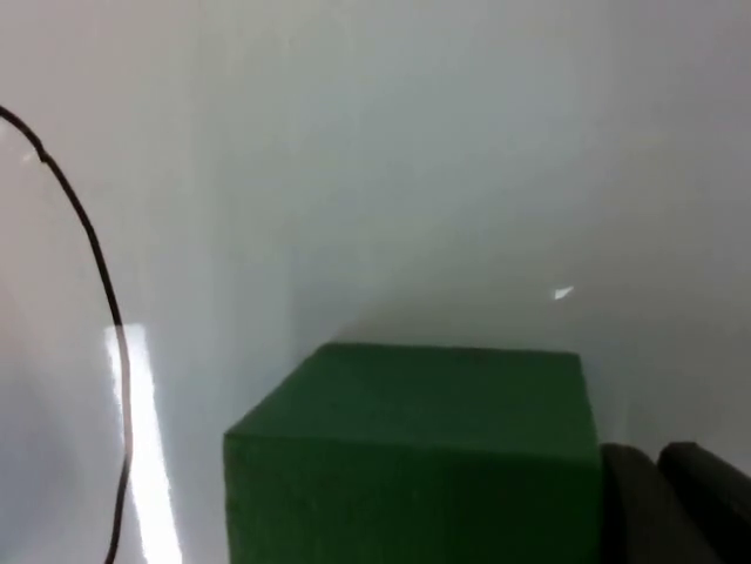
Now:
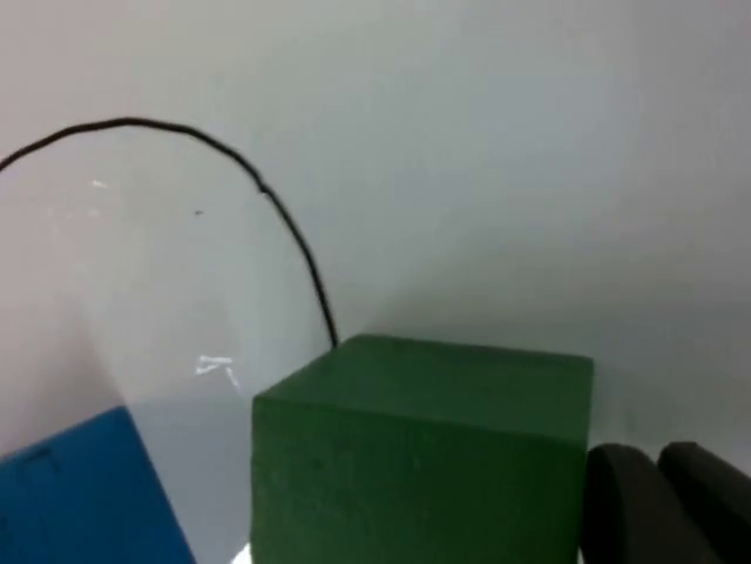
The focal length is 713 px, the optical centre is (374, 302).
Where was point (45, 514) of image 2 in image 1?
out of view
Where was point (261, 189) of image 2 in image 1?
[41, 159]
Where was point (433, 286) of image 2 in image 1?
[220, 268]
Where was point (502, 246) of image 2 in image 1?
[286, 230]
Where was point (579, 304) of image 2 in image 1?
[357, 292]
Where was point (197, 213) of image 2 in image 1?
out of view
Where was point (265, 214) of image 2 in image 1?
[51, 186]
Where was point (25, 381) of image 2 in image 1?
out of view
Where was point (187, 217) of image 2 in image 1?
out of view
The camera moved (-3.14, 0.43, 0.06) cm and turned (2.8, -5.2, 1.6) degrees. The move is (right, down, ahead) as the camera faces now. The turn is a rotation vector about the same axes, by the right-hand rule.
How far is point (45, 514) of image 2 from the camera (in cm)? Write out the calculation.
Same point in image 1: out of view, so can't triangulate
Depth by eye ~ 14.8 cm
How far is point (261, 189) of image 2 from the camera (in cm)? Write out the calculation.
Same point in image 1: (41, 159)
Lens distortion: small
With the camera's turn undone = (41, 159) rotated by (-2.8, 5.2, -1.6) degrees = (116, 208)
Shift in x = 116 - 261 = -145 px
Pixels from centre = 116 - 374 = -258 px
Depth = (focal length * move right - pixels from centre * move ahead) / shift = (713 * (-3.14) - (-258) * 0.06) / (-145) = (-2238.82 - (-15.48)) / (-145) = -2223.34 / (-145) = 15.3 cm
